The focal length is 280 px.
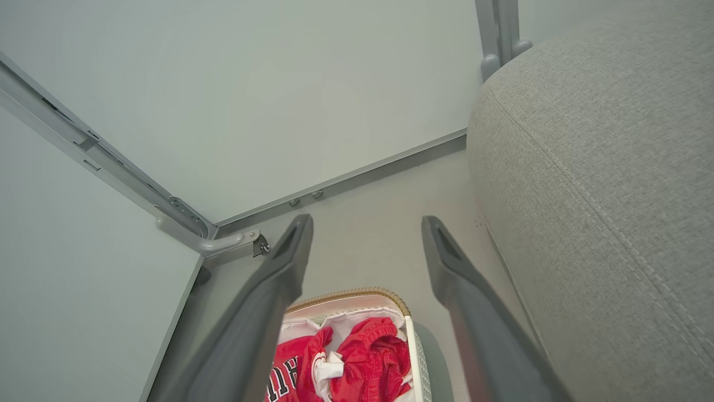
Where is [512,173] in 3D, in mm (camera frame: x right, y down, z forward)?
(161, -28, 280)

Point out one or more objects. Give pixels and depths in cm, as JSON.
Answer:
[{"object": "basket", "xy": [346, 295], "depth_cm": 44.5}, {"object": "clothing", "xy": [357, 358], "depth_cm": 40.7}, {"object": "seat", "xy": [603, 167], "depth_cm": 19.9}]

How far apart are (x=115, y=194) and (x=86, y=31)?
1.175 feet

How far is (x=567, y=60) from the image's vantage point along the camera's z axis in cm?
27.7

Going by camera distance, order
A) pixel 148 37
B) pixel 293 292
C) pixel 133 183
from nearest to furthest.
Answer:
pixel 293 292, pixel 148 37, pixel 133 183

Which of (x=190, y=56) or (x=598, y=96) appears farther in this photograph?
(x=190, y=56)

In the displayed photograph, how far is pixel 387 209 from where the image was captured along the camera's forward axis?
2.386ft

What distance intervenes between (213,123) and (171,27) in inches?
8.48

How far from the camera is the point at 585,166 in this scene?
0.688ft

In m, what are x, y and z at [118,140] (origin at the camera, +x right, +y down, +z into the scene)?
(-0.624, -0.156, 0.699)

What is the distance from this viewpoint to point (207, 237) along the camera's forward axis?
905mm

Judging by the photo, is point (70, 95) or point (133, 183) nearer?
point (70, 95)

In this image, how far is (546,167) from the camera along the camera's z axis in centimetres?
24.0

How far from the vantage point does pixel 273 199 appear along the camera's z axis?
860mm

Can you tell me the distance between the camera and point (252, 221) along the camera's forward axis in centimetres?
96.3

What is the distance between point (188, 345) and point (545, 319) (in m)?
0.84

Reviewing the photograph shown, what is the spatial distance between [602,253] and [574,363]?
0.10 metres

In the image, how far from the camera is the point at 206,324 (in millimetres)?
747
